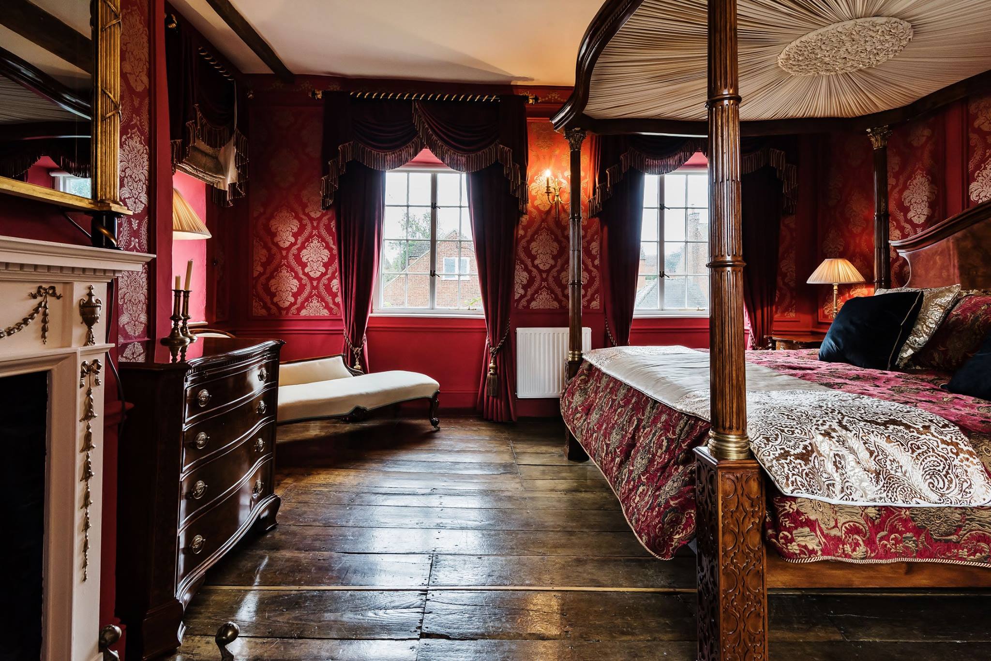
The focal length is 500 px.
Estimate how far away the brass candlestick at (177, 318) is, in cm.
162.0
